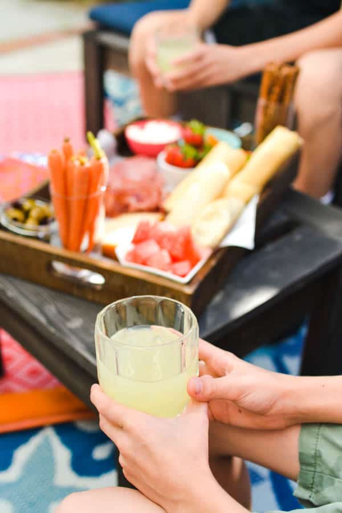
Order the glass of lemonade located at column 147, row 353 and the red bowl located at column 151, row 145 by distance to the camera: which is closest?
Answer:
the glass of lemonade
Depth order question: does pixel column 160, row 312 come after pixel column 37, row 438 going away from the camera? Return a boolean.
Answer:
false
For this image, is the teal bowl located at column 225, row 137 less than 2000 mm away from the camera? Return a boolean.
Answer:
true
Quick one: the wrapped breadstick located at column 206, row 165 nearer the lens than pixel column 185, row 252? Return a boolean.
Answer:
false
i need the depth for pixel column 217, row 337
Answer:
approx. 956 mm
